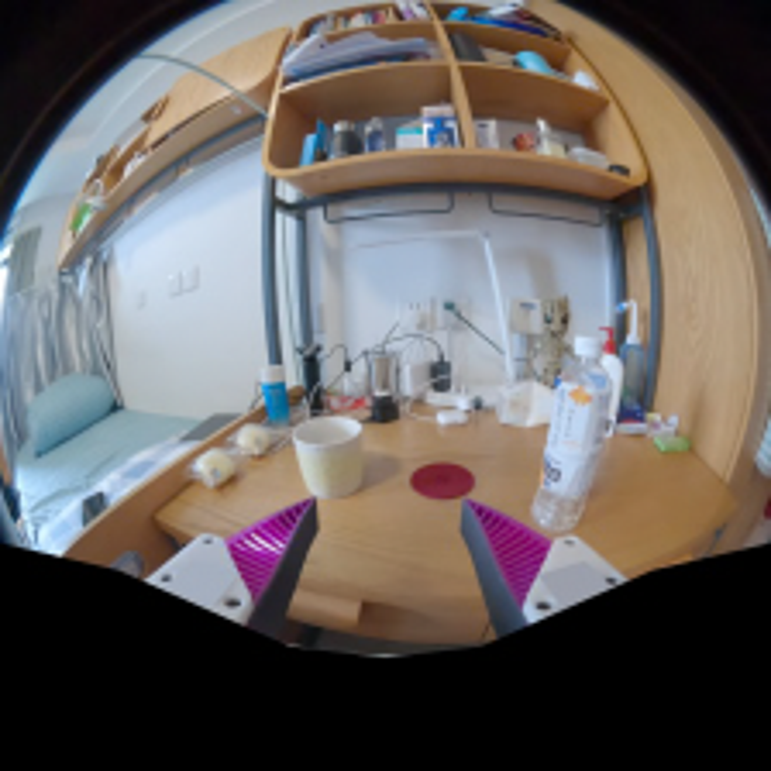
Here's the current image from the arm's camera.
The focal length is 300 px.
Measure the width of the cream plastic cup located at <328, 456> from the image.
8.1 cm
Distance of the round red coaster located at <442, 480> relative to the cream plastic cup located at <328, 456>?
15.9 cm
